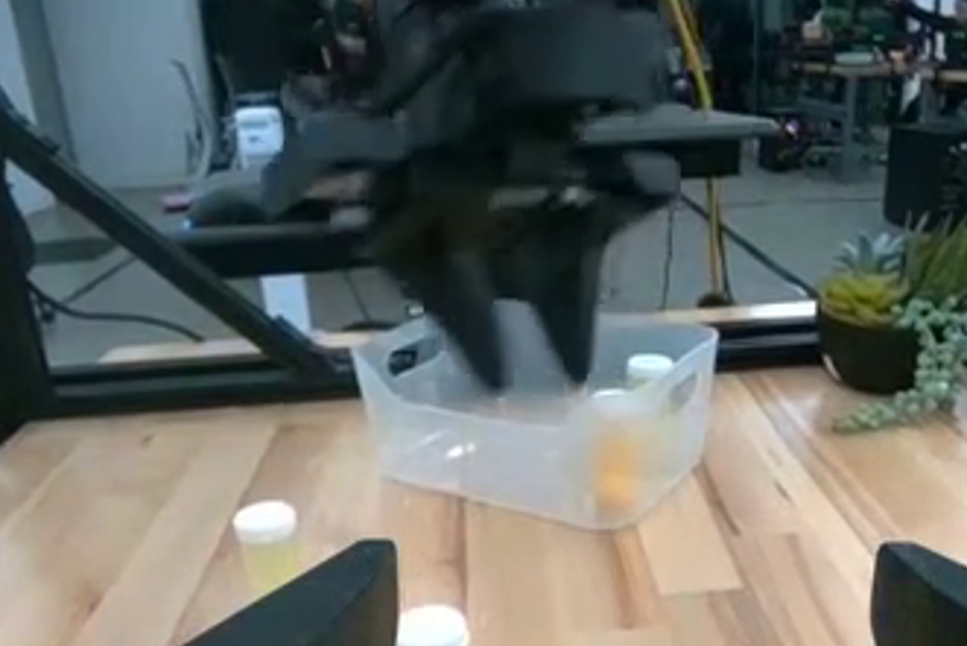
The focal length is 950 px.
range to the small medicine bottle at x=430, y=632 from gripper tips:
24.2 centimetres.
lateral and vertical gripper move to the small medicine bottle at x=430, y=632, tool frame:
Left by 5.5 centimetres and down by 13.5 centimetres.
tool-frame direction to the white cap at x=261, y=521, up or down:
Down.
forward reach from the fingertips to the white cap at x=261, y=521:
28.2 centimetres.
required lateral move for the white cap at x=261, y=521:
Left.
